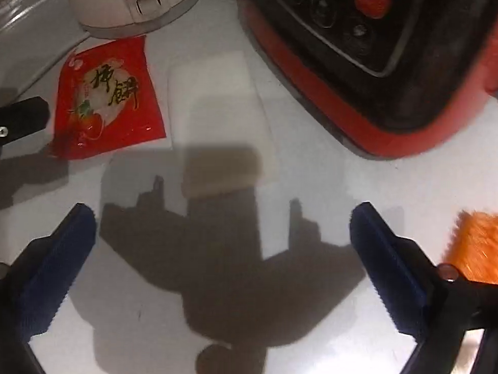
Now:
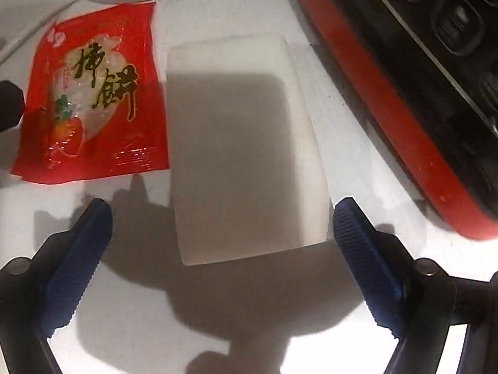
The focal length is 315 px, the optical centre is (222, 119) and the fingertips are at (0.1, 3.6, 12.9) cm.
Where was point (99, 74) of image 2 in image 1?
[111, 84]
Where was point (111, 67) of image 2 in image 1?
[119, 79]
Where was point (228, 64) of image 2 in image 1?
[204, 71]
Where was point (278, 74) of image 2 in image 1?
[238, 74]
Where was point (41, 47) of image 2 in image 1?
[64, 71]
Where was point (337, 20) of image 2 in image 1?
[266, 29]
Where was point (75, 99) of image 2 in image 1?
[95, 102]
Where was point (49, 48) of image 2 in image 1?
[71, 71]
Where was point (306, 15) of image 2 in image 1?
[251, 31]
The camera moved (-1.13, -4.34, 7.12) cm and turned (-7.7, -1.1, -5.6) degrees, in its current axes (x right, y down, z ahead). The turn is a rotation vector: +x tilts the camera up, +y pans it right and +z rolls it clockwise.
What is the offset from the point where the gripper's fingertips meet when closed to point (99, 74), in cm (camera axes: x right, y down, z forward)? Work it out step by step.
Same point in image 1: (111, 84)
Lens distortion: small
With the camera's turn undone = (111, 84) rotated by (7.7, 1.1, 5.6) degrees = (121, 30)
Disparity in y = 30 - 74 = -44 px
Pixels from centre = 30 - 119 = -89 px
Depth = (focal length * move down - pixels from centre * move ahead) / disparity = (315 * (-4.34) - (-89) * 7.12) / (-44) = (-1367.1 - (-633.68)) / (-44) = -733.42 / (-44) = 16.7 cm
Right of the camera ~ -6.9 cm
Down from the camera ~ -2.5 cm
Offset = (right, down, depth) - fingertips = (-6.9, -2.5, 16.7) - (0.1, 3.6, 12.9) = (-7.0, -6.1, 3.8) cm
Between the fingers? no
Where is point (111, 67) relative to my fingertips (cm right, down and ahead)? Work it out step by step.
Same point in image 1: (119, 79)
Lens distortion: small
With the camera's turn undone = (119, 79) rotated by (7.7, 1.1, 5.6) degrees = (129, 25)
Disparity in y = 25 - 67 = -42 px
Pixels from centre = 25 - 119 = -94 px
Depth = (focal length * move down - pixels from centre * move ahead) / disparity = (315 * (-4.34) - (-94) * 7.12) / (-42) = (-1367.1 - (-669.28)) / (-42) = -697.82 / (-42) = 16.6 cm
Right of the camera ~ -6.2 cm
Down from the camera ~ -2.9 cm
Offset = (right, down, depth) - fingertips = (-6.2, -2.9, 16.6) - (0.1, 3.6, 12.9) = (-6.3, -6.5, 3.7) cm
Between the fingers? no
